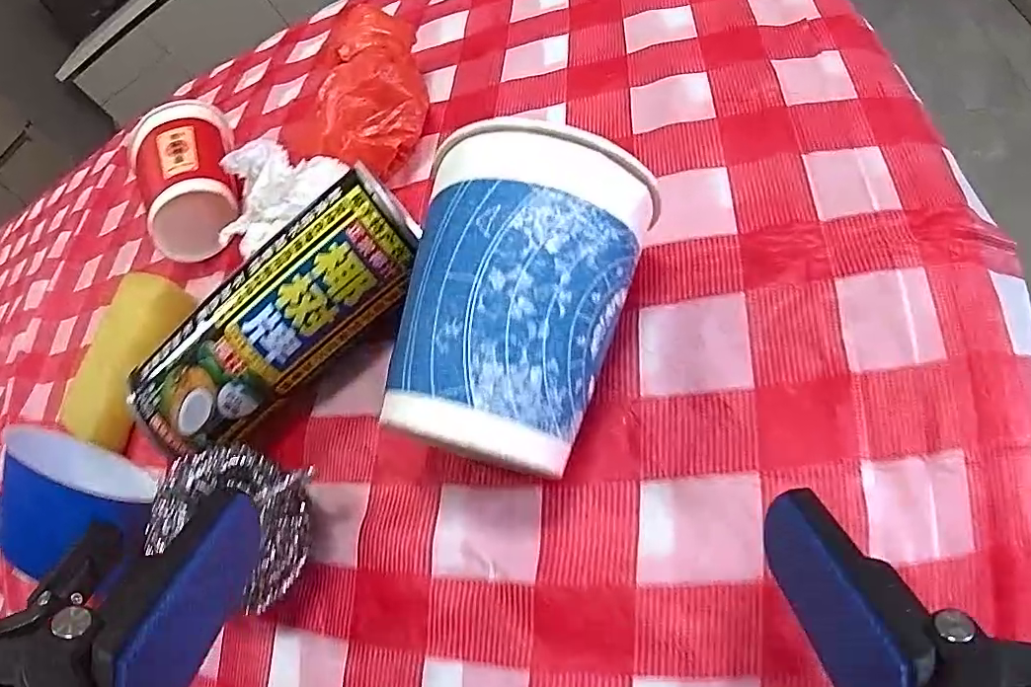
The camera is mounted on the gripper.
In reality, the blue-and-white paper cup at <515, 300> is 5.7 cm wide.
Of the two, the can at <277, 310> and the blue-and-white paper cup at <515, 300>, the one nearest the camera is the blue-and-white paper cup.
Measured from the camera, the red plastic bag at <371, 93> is 25.4 cm away.
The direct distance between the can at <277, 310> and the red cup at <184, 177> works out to 14.3 cm.
